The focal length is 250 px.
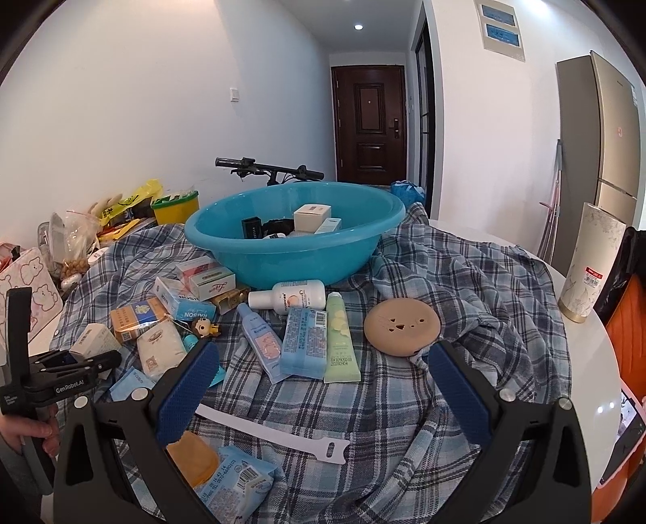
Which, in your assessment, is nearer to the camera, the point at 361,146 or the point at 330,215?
the point at 330,215

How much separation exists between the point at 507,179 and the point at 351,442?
5.831 ft

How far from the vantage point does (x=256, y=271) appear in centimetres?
29.2

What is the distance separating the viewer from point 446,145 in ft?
4.151

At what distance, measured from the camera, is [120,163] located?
0.623 meters

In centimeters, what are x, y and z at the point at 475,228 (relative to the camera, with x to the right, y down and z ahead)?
(107.4, -28.8, 147.9)

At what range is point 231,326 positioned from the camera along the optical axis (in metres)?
0.280

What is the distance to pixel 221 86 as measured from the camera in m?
1.043

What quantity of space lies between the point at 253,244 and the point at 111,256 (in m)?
0.430

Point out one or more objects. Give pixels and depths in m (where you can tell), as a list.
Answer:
- tall patterned cylinder [588,266]
- teal basin [295,242]: 0.238 m
- white bottle [291,298]: 0.274 m
- green tube [339,339]: 0.238 m
- tan round case [402,327]: 0.241 m
- white strap [275,433]: 0.162 m

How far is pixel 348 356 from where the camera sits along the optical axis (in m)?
0.221

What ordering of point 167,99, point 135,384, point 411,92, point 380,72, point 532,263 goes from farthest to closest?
point 380,72
point 411,92
point 167,99
point 532,263
point 135,384

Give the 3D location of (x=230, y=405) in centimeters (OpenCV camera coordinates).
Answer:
(-8.0, 11.9, 18.4)

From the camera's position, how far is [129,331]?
219 millimetres

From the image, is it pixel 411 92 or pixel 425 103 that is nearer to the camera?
pixel 425 103

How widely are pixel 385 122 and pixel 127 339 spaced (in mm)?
4271

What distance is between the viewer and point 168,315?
253 mm

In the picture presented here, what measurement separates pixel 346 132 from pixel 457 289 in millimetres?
4136
